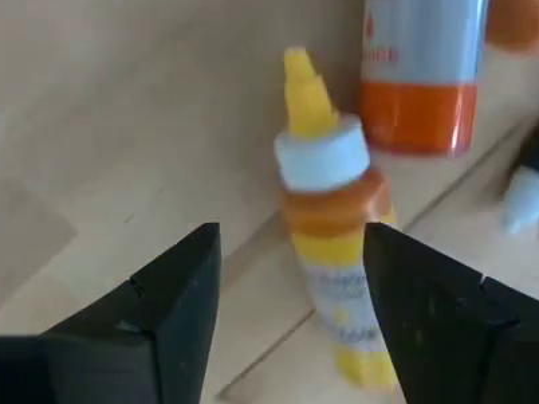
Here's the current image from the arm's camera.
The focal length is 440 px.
Of the orange bottle at [421, 47] and the yellow bottle at [322, 207], which do my fingertips lie closer to? Answer in a sentence. From the fingertips, the nearer of the orange bottle at [421, 47] and the yellow bottle at [322, 207] is the yellow bottle.
